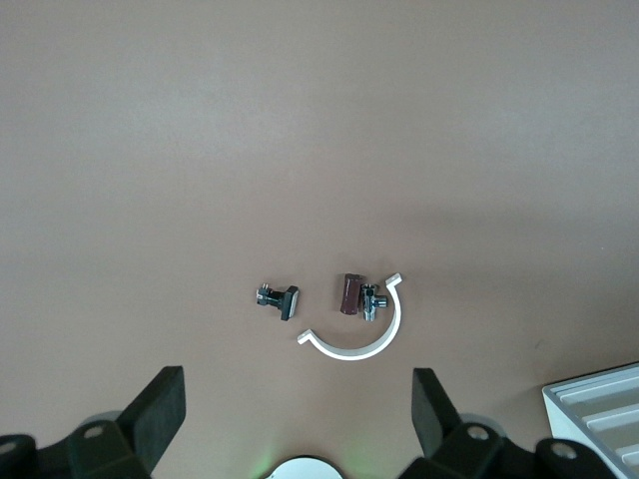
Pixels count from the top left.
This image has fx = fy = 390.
The surface at 165,180 and the surface at 193,453: which of them is farther from the lens? Probably the surface at 193,453.
Depth estimate for the white C-shaped clip at 377,345, please. Somewhere near 0.644m.
For this image, determine the depth of the surface at 34,163. It's 0.610m away.
Does the camera see the surface at 501,343 at a greater distance than the surface at 589,462? Yes.
Could you tell me how far apart the surface at 34,163 and the white C-shaped clip at 377,345 really are? I get 0.627m.
How far is the surface at 501,343 away from the surface at 48,429? That's roughly 0.835m.
i need the depth for the surface at 48,429 Roughly 0.714m.
Now find how far the surface at 165,180 is from the surface at 589,462. Approximately 0.623m.
